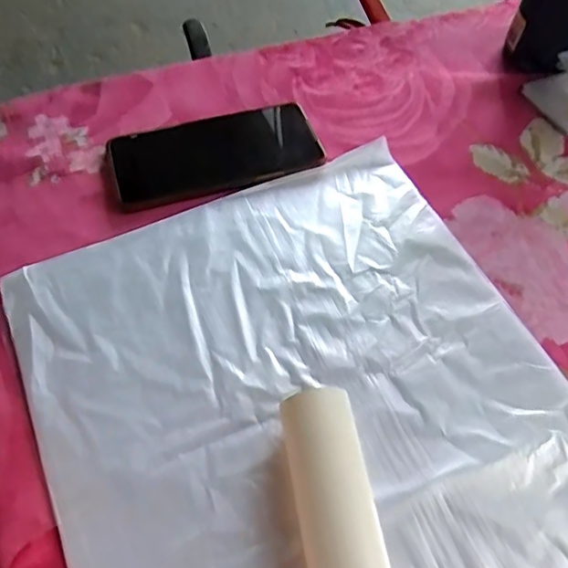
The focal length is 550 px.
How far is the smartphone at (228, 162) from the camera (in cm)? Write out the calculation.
Opposite edges: (111, 178), (316, 136)
Actual size parallel to the image plane ~ 16.8 cm
Apparent size = sqrt((316 - 111)**2 + (178 - 136)**2) = 209 px
Depth = focal length * actual size / apparent size = 550 * 16.8 / 209 = 44.2 cm
